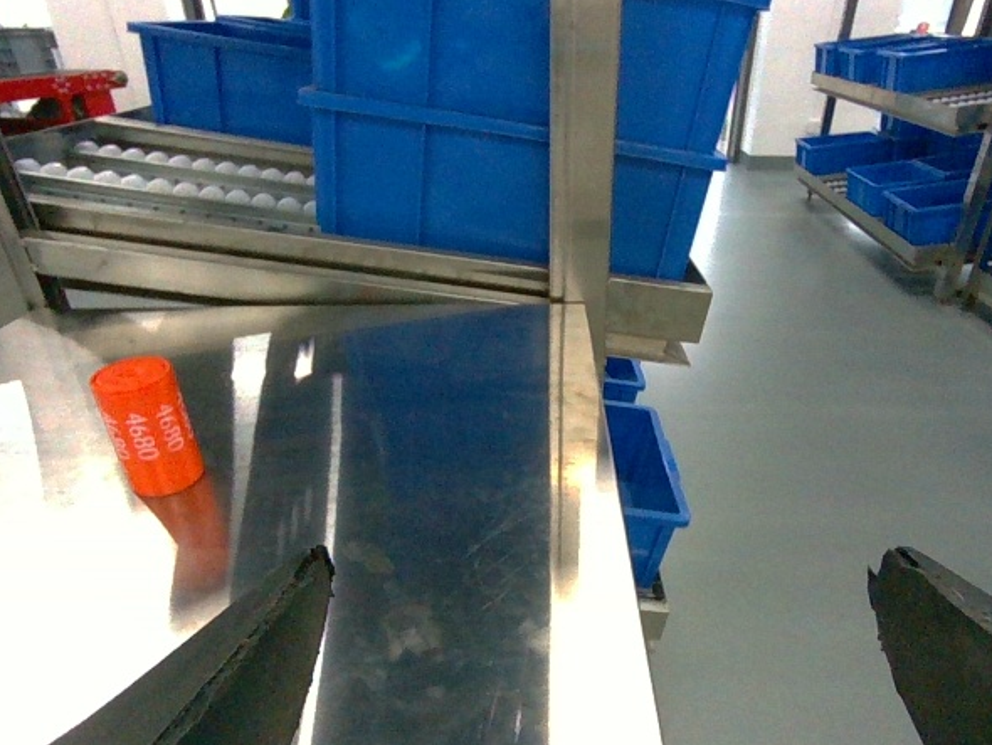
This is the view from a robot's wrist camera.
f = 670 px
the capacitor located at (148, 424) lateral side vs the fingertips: left
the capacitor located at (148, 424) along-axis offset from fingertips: 0.283 meters
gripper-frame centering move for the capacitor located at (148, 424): left 0.260 meters, down 0.148 meters
